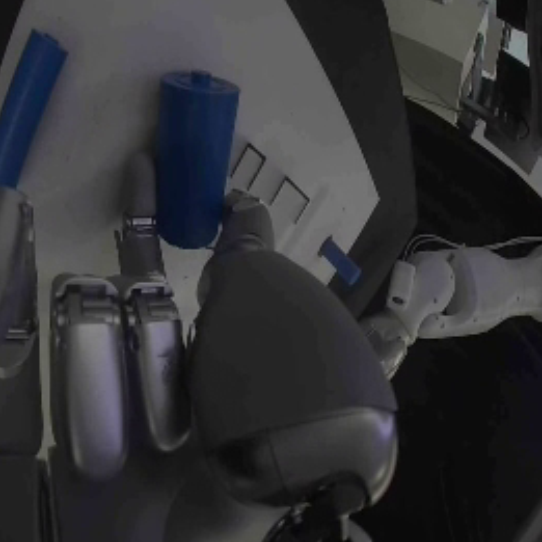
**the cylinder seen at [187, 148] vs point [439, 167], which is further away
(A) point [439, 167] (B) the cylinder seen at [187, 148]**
A

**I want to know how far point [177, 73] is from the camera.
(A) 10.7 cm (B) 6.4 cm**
A

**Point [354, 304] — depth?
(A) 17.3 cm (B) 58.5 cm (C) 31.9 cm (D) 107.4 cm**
B

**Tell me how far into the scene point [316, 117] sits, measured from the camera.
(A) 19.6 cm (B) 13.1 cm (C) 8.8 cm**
A

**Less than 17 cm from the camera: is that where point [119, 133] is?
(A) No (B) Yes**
B

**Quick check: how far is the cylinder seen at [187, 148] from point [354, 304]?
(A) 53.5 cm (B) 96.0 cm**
A

